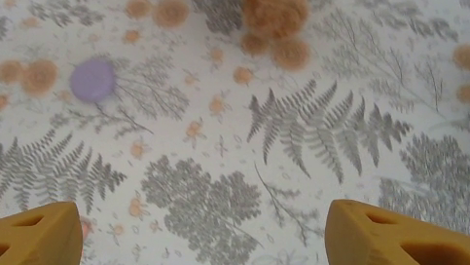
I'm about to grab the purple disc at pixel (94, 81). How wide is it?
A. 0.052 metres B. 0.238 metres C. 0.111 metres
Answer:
A
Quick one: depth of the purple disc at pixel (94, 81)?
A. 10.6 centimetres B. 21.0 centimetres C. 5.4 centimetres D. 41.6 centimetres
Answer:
D
